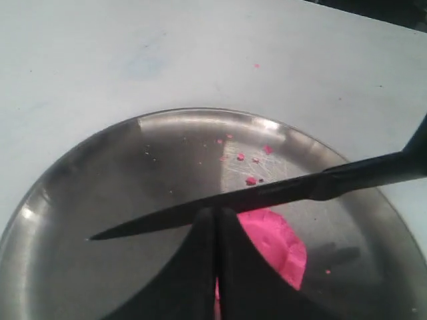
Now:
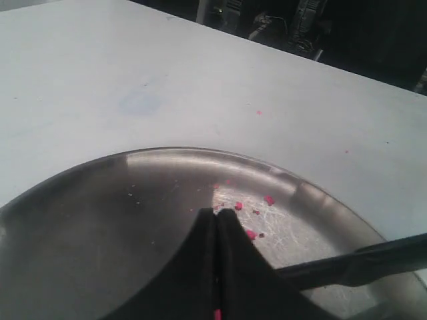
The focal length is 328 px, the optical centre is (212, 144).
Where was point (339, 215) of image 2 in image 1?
[328, 158]
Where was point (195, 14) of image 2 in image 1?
out of view
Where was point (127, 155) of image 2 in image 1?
[139, 120]
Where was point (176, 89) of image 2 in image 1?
[176, 48]
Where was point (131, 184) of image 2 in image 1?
[146, 144]
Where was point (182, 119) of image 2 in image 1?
[184, 79]
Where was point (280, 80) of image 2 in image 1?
[277, 29]
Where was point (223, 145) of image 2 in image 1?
[224, 102]
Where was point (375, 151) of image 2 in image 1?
[366, 96]
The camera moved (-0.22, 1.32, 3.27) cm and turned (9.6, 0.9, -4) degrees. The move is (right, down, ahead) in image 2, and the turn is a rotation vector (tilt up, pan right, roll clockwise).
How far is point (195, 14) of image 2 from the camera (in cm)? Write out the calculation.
Same point in image 1: out of view, so can't triangulate
Depth ≈ 93.0 cm
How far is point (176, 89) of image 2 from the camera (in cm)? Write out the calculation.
Same point in image 1: (176, 48)
Lens distortion: small
With the camera's turn undone = (176, 48) rotated by (-9.6, -0.9, 4) degrees = (177, 103)
Shift in y = 103 − 89 = 14 px
Pixels from centre = 103 − 144 = -41 px
Depth = (focal length × move down − pixels from centre × move ahead) ÷ shift = (328 × 1.32 − (-41) × 3.27) ÷ 14 = (432.96 − (-134.07)) ÷ 14 = 567.03 ÷ 14 = 40.5 cm
